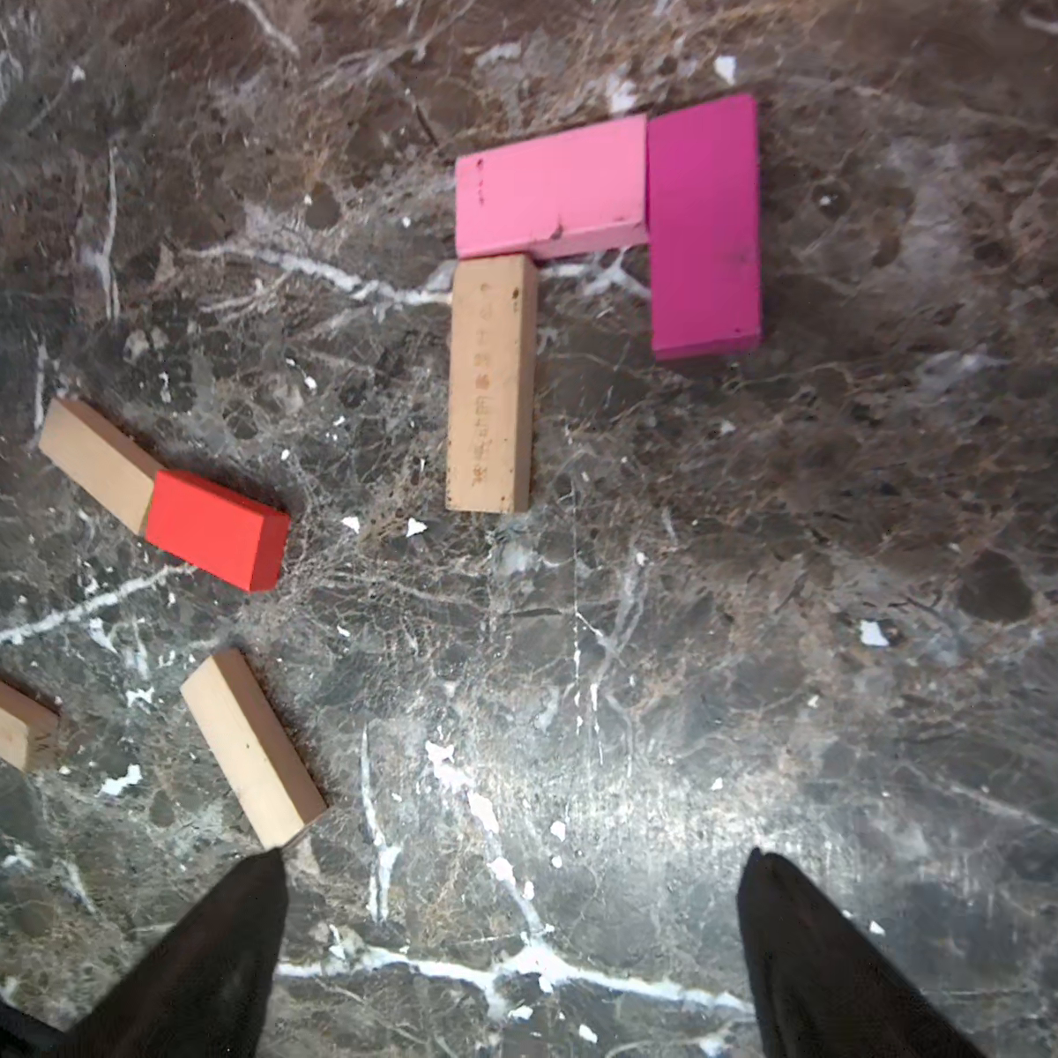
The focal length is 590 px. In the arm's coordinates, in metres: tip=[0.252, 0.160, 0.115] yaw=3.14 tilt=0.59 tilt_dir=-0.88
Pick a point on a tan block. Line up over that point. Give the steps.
Tan block: at (494, 295)
Spot straight below the gripper: (637, 705)
Error right in the picture: about -0.043 m
Error up in the picture: about 0.122 m
Picture right, in the arm's axes = (cos(yaw), sin(yaw)) = (cos(3.14), sin(3.14)) = (-1.000, 0.002)
Picture up, in the arm's axes = (-sin(yaw), cos(yaw)) = (-0.002, -1.000)
Move = error right * picture right + error up * picture up = -0.043 * (-1.000, 0.002) + 0.122 * (-0.002, -1.000) = (0.043, -0.122) m
Target = tip + move = (0.252, 0.160) + (0.043, -0.122) = (0.295, 0.038) m
Distance to move = sqrt(0.043^2 + (-0.122)^2) = 0.129 m
Already lined up (within 0.02 m)? 0.129 >= 0.02, so no
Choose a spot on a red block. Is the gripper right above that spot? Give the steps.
Red block: at (212, 526)
Spot straight below the gripper: (637, 705)
Error right in the picture: about -0.166 m
Error up in the picture: about 0.053 m
Picture right, in the arm's axes = (cos(yaw), sin(yaw)) = (cos(3.14), sin(3.14)) = (-1.000, 0.002)
Picture up, in the arm's axes = (-sin(yaw), cos(yaw)) = (-0.002, -1.000)
Move = error right * picture right + error up * picture up = -0.166 * (-1.000, 0.002) + 0.053 * (-0.002, -1.000) = (0.166, -0.053) m
Target = tip + move = (0.252, 0.160) + (0.166, -0.053) = (0.418, 0.107) m
Distance to move = sqrt(0.166^2 + (-0.053)^2) = 0.174 m
Lined up (within 0.02 m)? 0.174 >= 0.02, so no
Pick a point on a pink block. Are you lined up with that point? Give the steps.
Pink block: at (705, 182)
Spot straight below the gripper: (637, 705)
Error right in the picture: about 0.021 m
Error up in the picture: about 0.142 m
Picture right, in the arm's axes = (cos(yaw), sin(yaw)) = (cos(3.14), sin(3.14)) = (-1.000, 0.002)
Picture up, in the arm's axes = (-sin(yaw), cos(yaw)) = (-0.002, -1.000)
Move = error right * picture right + error up * picture up = 0.021 * (-1.000, 0.002) + 0.142 * (-0.002, -1.000) = (-0.021, -0.142) m
Target = tip + move = (0.252, 0.160) + (-0.021, -0.142) = (0.231, 0.018) m
Distance to move = sqrt((-0.021)^2 + (-0.142)^2) = 0.144 m
Lined up (within 0.02 m)? 0.144 >= 0.02, so no
